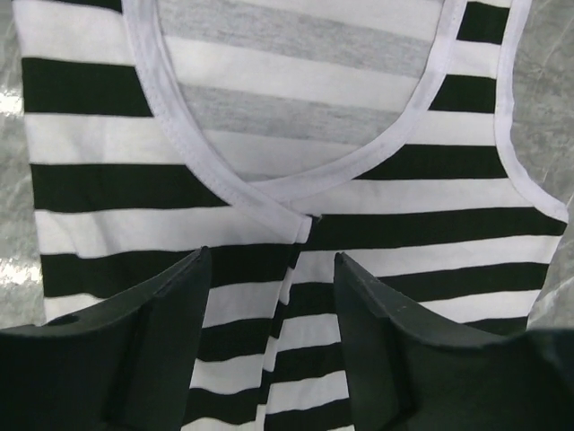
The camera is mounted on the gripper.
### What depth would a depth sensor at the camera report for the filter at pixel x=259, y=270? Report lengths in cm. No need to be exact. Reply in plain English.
I can't find the filter in this picture.

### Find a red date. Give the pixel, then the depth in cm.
The camera can't see the red date from here.

